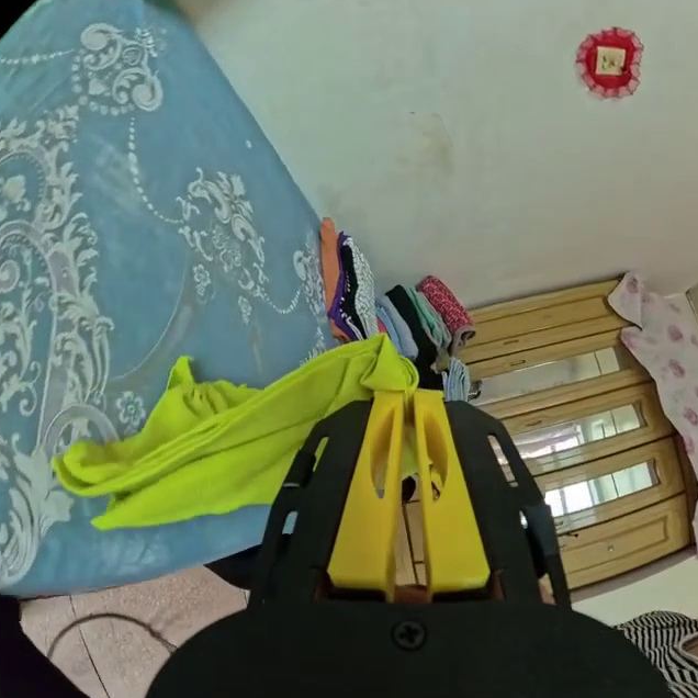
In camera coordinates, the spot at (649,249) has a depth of 1.44 m.
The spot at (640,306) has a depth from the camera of 1.56 m.
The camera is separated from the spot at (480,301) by 2.03 m.
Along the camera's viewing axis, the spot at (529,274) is 1.78 m out.
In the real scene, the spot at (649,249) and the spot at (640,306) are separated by 0.43 m, point to point.
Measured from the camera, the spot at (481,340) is 1.96 m away.
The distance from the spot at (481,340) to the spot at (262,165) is 1.68 m.
